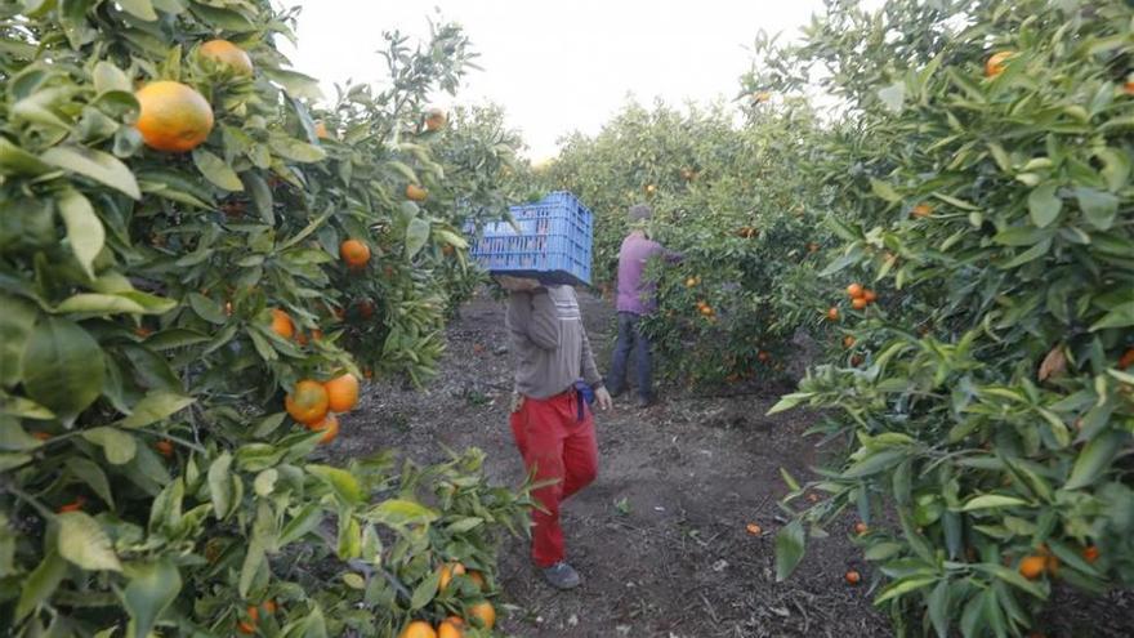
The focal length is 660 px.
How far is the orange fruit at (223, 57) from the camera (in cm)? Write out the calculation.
Edge pixels: (200, 45), (253, 70)
Actual span ≈ 9.6 cm
Span in pixels = √((253 - 200)² + (70 - 45)²) = 59 px
Depth = focal length · actual span / span in pixels = 660 · 9.6 / 59 = 107.4 cm
